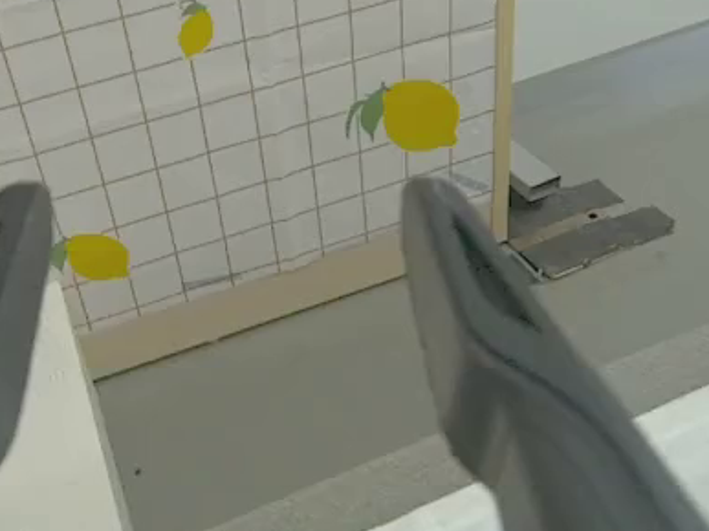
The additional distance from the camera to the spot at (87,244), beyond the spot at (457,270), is 0.705 metres.
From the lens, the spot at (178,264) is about 0.864 metres away.
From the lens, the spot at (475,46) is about 0.860 metres away.
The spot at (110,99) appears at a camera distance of 0.725 metres.
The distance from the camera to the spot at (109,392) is 0.911 metres.
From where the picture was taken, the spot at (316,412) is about 0.888 metres away.
